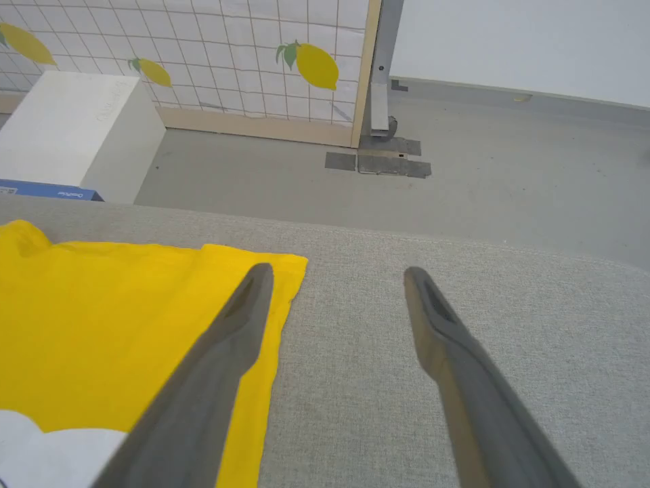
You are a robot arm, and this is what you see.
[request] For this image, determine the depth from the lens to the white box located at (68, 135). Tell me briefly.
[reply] I'd say 61.9 cm.
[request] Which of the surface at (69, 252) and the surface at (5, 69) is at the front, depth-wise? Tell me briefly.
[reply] The surface at (69, 252), it seems.
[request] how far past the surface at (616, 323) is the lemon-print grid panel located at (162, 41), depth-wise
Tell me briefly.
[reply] 35.1 cm behind.
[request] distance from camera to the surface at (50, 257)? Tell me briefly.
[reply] 26.4 cm or so.
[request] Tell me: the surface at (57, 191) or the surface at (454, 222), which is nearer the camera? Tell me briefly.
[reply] It's the surface at (57, 191).
